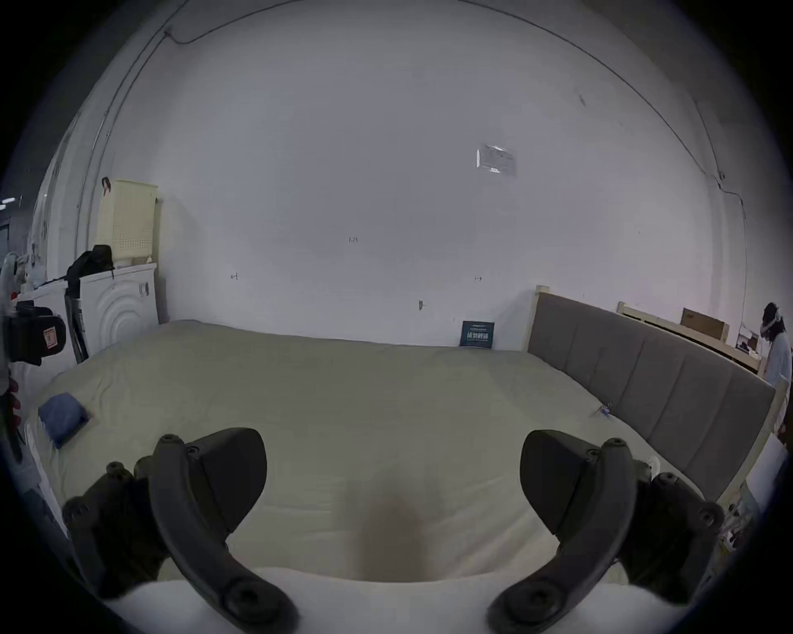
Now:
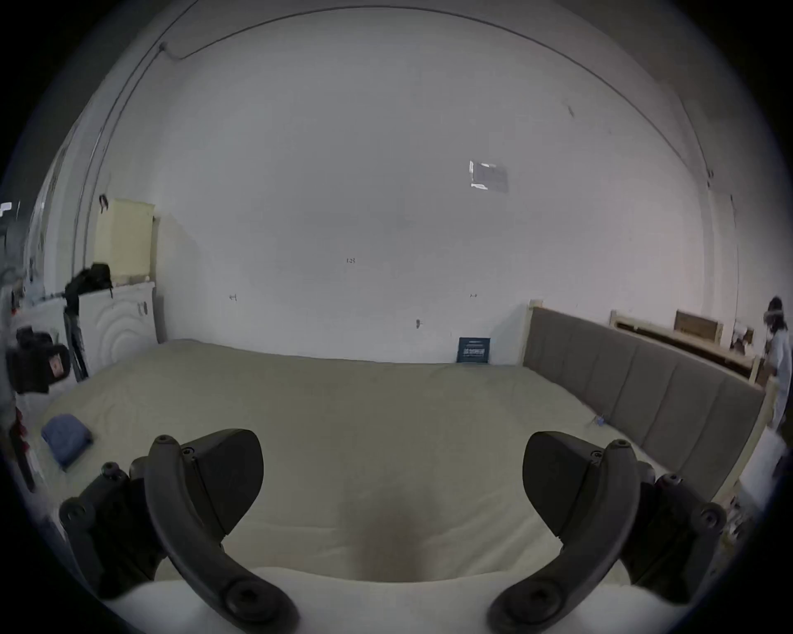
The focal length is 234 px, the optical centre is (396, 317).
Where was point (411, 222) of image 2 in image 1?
[416, 202]
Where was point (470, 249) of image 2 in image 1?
[476, 232]
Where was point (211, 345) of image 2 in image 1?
[212, 326]
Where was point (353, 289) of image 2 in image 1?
[356, 269]
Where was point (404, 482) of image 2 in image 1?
[400, 465]
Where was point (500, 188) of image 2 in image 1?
[508, 172]
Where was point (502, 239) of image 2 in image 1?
[509, 223]
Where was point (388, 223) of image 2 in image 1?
[392, 203]
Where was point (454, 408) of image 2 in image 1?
[455, 391]
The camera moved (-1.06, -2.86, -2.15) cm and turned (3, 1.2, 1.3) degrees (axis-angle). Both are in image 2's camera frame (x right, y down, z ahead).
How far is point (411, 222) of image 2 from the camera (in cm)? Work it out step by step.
Match in image 1: (416, 202)
Lens distortion: too large to triangulate
Estimated depth ≈ 103.1 cm
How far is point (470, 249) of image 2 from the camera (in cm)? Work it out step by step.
Match in image 1: (476, 232)
Lens distortion: small
With the camera's turn undone = (476, 232) rotated by (-3, -1.2, -1.3) degrees = (467, 244)
Parallax in y = 244 - 249 = -5 px, too small to triangulate
Estimated depth ≈ 107.5 cm
